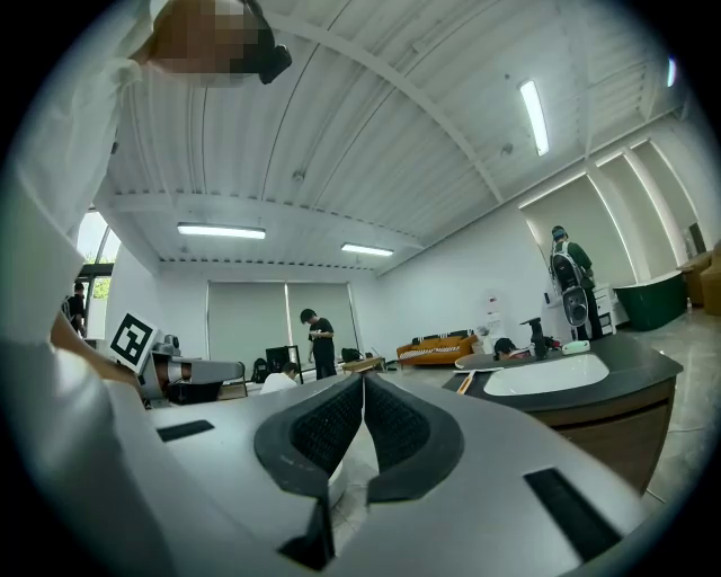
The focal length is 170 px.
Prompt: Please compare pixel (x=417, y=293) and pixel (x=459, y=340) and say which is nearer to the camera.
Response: pixel (x=459, y=340)

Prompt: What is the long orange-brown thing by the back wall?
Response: It looks like a sofa with something black and white draped along it.

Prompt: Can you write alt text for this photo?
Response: A fisheye view past a gripper's black-padded fingers shows several people in a bright white room with a sink counter and furniture.

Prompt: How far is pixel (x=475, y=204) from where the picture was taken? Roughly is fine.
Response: about 9 ft

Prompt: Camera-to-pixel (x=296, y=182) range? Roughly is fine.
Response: about 6 ft

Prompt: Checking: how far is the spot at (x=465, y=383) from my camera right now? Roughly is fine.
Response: about 2 ft

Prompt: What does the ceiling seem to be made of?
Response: White corrugated metal panels

